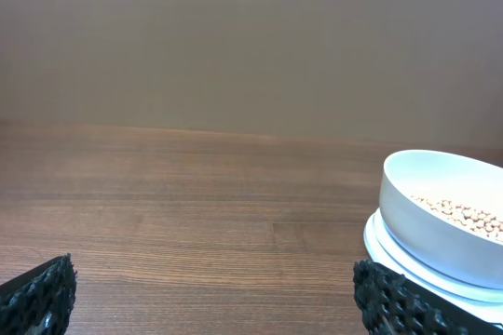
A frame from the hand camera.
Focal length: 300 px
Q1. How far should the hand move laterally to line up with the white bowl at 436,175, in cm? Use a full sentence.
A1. The TCP must translate sideways to align with the white bowl at 436,175, by 25.5 cm to the right.

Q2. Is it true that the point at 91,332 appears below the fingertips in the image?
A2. Yes.

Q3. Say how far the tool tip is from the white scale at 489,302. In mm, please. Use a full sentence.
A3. Measured at the fingertips, my distance to the white scale at 489,302 is 301 mm.

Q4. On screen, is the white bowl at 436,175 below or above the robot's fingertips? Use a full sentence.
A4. The white bowl at 436,175 appears above the robot's fingertips in the photo.

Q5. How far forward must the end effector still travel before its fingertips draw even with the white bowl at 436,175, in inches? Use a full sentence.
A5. Only counting the approach direction, the white bowl at 436,175 is forward of the fingertip plane by 9.8 in.

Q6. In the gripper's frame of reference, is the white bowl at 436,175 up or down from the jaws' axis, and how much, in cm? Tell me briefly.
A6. You'd move 9.3 cm down.

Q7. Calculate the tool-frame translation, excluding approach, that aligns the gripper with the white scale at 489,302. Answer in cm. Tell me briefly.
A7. Shift 23.4 cm to the right and 15.0 cm down.

